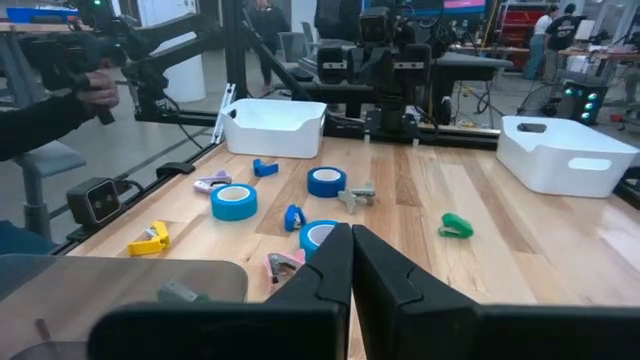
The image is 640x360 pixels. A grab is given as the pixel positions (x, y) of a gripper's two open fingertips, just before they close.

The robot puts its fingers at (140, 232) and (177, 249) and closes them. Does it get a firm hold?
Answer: Yes

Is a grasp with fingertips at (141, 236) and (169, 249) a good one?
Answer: Yes

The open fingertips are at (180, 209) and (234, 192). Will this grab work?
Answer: No

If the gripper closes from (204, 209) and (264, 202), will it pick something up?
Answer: Yes

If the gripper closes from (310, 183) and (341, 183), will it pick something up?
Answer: No

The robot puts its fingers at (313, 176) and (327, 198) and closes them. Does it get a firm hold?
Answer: Yes

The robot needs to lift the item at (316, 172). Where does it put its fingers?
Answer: [[300, 189], [353, 184]]

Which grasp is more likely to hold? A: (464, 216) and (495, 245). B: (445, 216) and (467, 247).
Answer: B

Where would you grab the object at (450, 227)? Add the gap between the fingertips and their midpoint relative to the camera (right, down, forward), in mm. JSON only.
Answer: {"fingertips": [[428, 231], [480, 230]], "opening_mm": 70, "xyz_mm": [170, 64, 411]}

